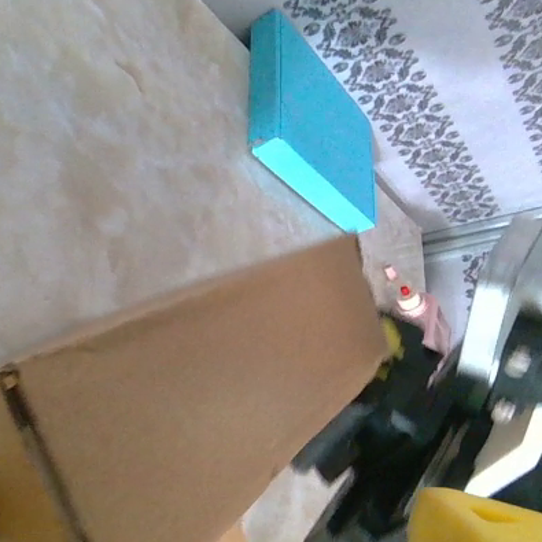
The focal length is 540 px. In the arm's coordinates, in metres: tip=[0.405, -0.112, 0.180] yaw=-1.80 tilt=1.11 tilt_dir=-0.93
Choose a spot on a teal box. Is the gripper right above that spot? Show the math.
Teal box: at (309, 133)
Where the gripper would land: (173, 511)
Offset right in the picture ~ 0.300 m
Offset up in the picture ~ 0.300 m
Picture right, in the arm's axes = (cos(yaw), sin(yaw)) = (cos(-1.80), sin(-1.80)) = (-0.227, -0.974)
Picture up, in the arm's axes = (-sin(yaw), cos(yaw)) = (0.974, -0.227)
Move = offset right * picture right + offset up * picture up = 0.300 * (-0.227, -0.974) + 0.300 * (0.974, -0.227) = (0.224, -0.360) m
Target = tip + move = (0.405, -0.112) + (0.224, -0.360) = (0.629, -0.472) m
Length of the move = sqrt(0.224**2 + (-0.360)**2) = 0.424 m
Lined up (within 0.02 m)? 0.424 >= 0.02, so no
